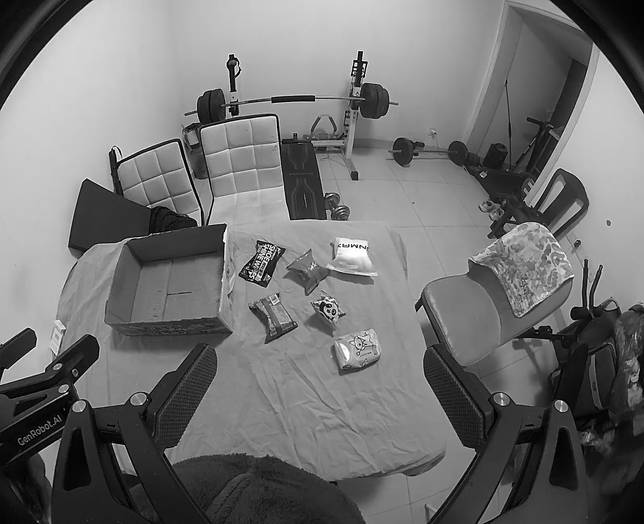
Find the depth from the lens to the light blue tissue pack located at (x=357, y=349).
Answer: 20.4 inches
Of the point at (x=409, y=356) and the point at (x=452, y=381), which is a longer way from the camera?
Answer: the point at (x=409, y=356)
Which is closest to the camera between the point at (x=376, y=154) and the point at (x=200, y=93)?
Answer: the point at (x=200, y=93)
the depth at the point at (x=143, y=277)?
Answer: 23.5 inches
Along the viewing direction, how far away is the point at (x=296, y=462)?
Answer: 15.7 inches
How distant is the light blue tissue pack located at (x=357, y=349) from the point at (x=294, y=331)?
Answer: 5.9 inches
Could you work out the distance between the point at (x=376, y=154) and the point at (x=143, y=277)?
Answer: 93.6 inches
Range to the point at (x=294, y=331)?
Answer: 21.8 inches
